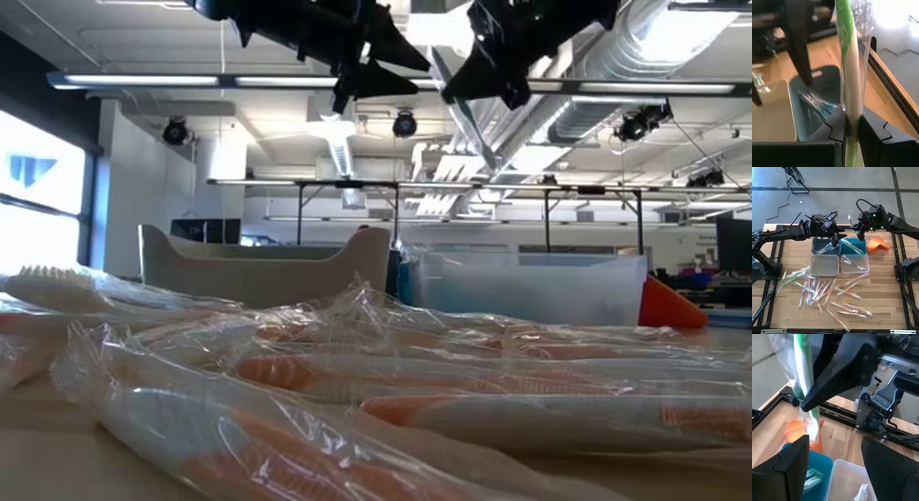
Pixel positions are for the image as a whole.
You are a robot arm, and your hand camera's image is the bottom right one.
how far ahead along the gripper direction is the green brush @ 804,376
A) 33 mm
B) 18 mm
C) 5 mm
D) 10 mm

A

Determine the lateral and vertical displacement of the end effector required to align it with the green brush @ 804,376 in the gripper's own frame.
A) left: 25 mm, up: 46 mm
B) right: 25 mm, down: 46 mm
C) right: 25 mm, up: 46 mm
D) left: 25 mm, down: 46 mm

A

